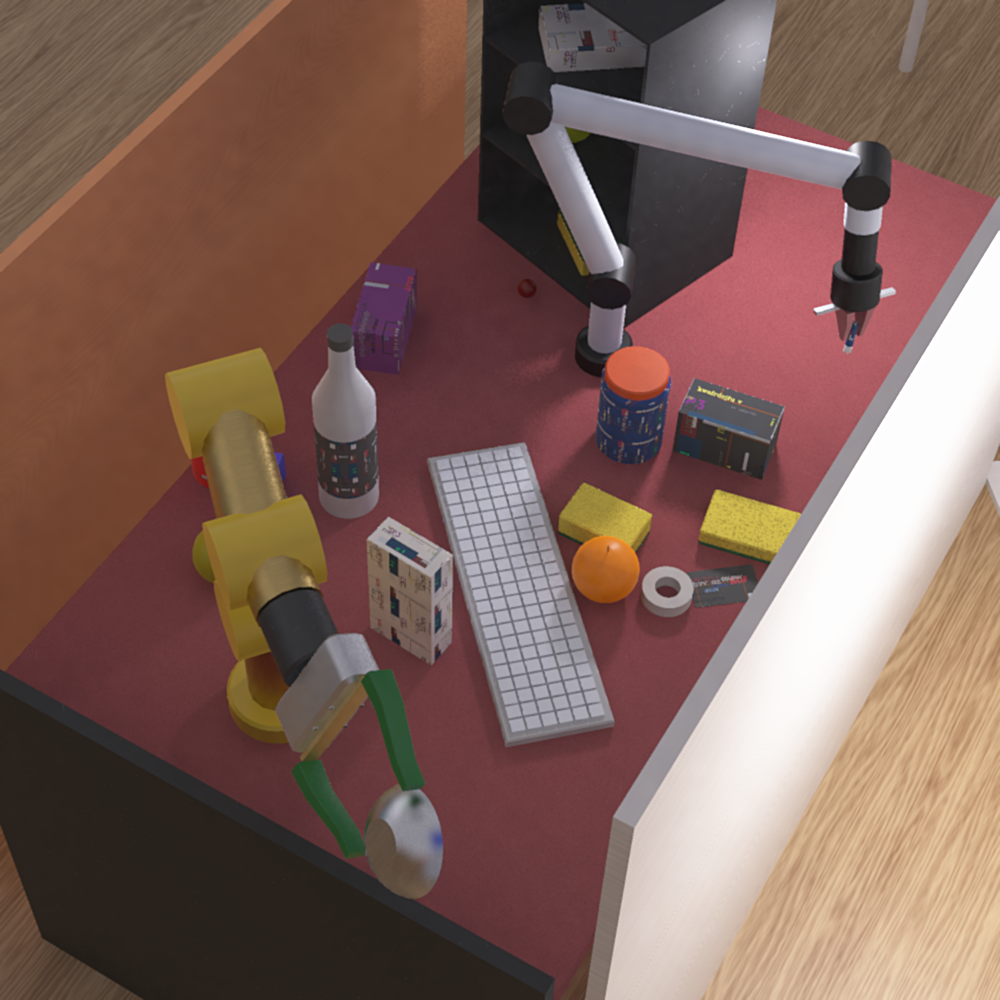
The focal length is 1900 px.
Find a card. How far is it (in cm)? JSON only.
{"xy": [723, 585], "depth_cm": 235.7}
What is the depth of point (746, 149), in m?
2.284
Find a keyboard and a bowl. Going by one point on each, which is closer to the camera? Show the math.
Keyboard: at (518, 596), depth: about 231.8 cm
Bowl: at (404, 842), depth: about 169.7 cm
Depths: 169.7 < 231.8
Closer: bowl
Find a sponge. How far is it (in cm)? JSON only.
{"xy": [746, 527], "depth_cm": 238.1}
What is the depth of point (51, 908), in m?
2.569
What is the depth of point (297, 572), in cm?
184.5
